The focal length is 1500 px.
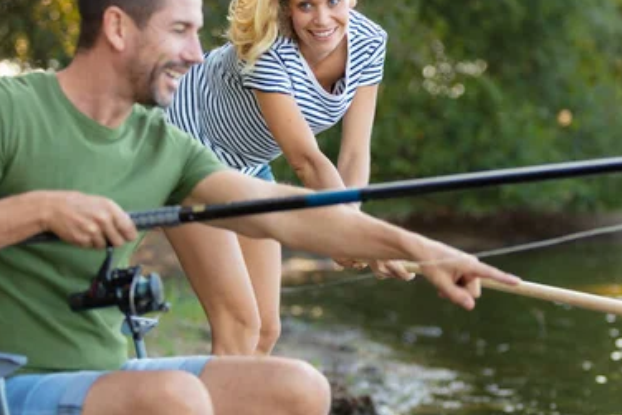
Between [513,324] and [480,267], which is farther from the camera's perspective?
[513,324]

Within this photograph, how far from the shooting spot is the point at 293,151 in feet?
14.9

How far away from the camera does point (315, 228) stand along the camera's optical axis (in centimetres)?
348

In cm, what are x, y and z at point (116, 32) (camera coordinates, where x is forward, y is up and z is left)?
(316, 37, 41)

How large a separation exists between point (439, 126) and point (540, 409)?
15645 millimetres

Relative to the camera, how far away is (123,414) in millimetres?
2955

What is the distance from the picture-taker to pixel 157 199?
10.9 feet

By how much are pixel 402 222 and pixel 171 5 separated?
21.9m

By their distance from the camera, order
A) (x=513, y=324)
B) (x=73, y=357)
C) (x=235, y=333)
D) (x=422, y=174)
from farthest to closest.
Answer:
(x=422, y=174), (x=513, y=324), (x=235, y=333), (x=73, y=357)

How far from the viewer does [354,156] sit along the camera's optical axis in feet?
15.8

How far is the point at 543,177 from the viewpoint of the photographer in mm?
3074

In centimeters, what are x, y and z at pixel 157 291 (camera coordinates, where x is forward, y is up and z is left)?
(315, -18, 32)

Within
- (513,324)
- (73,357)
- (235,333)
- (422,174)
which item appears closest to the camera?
(73,357)

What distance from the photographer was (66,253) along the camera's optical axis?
318cm

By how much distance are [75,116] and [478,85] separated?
21.5 metres

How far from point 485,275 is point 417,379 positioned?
6342 mm

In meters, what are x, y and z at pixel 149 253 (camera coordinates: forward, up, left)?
(12.81, -0.39, 1.37)

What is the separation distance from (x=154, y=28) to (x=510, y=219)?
2215cm

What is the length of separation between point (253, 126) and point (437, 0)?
797 inches

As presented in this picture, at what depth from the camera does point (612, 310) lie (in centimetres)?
368

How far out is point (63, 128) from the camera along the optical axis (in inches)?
124

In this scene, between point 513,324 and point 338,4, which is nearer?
point 338,4

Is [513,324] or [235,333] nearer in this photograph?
[235,333]
